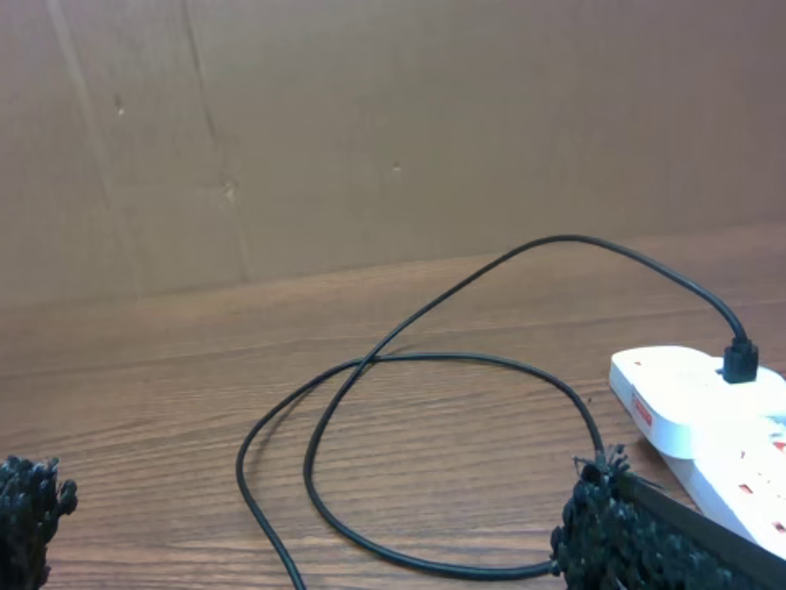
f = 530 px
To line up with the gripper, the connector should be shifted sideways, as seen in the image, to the left.
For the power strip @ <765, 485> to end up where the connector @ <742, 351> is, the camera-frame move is 0.2cm left, 6.4cm up and 1.1cm forward.
